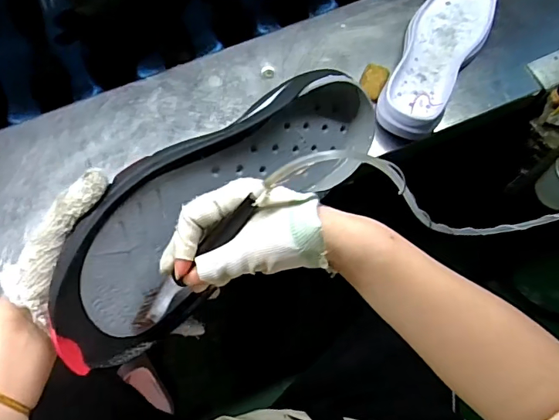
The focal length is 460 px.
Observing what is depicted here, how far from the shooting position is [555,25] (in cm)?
70.6

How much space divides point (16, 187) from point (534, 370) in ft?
1.89

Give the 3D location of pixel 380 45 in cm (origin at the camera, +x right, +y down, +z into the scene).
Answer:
(14.0, -22.8, 65.0)

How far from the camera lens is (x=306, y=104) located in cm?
44.1

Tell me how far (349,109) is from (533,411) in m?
0.31

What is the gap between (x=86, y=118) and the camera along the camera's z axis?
61.6 cm

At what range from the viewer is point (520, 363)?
0.962 feet

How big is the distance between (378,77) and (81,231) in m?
0.44

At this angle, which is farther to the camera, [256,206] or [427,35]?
[427,35]

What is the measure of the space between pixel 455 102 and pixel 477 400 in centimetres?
41.6

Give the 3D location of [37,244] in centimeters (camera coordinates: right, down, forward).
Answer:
(-17.5, 2.5, 33.6)

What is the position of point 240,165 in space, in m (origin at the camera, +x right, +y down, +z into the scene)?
(-0.035, -0.040, 0.416)

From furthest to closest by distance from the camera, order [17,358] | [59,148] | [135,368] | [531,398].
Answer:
[135,368]
[59,148]
[17,358]
[531,398]

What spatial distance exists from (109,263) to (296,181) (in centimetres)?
19.1

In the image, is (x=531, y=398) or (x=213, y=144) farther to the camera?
(x=213, y=144)

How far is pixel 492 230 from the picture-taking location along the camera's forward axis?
502 mm

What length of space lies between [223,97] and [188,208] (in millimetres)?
322

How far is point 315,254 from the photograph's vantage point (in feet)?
1.02

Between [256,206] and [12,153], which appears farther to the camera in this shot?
[12,153]

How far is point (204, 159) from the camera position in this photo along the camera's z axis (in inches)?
15.44

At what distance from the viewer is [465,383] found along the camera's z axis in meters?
0.33

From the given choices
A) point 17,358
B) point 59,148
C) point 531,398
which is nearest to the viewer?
point 531,398

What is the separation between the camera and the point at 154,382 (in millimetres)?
1116
